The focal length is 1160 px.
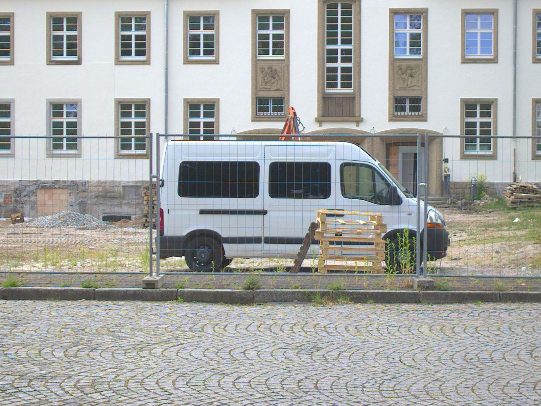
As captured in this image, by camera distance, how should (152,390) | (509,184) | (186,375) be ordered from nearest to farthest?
1. (152,390)
2. (186,375)
3. (509,184)

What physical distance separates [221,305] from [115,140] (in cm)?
3579

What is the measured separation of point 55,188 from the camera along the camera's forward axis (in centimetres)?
5005

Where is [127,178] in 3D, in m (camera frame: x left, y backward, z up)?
(6.16, -49.78, 1.04)

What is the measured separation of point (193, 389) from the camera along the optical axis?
7.97 metres

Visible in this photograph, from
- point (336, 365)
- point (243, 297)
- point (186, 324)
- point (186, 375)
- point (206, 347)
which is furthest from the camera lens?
point (243, 297)

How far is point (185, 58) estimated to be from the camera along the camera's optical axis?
49442 mm

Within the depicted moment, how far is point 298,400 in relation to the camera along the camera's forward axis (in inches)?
307

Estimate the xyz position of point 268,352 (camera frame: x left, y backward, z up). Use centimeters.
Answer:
(2, -986, -126)

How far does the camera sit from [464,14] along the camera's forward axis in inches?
1908

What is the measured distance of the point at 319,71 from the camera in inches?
1930

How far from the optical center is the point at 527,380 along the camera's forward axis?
28.6 feet

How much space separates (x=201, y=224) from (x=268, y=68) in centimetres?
2896

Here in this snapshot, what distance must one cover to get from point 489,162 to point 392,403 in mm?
41698

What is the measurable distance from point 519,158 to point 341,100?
7.83 meters

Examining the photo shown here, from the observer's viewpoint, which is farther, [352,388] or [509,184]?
[509,184]

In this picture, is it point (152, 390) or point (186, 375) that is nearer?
point (152, 390)

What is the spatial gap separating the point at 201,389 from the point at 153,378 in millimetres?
480

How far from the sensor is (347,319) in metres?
12.6

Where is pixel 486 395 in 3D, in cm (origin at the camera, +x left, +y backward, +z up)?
(-152, -814, -134)

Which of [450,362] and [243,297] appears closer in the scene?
[450,362]

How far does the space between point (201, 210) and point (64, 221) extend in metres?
21.2

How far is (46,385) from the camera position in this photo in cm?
829
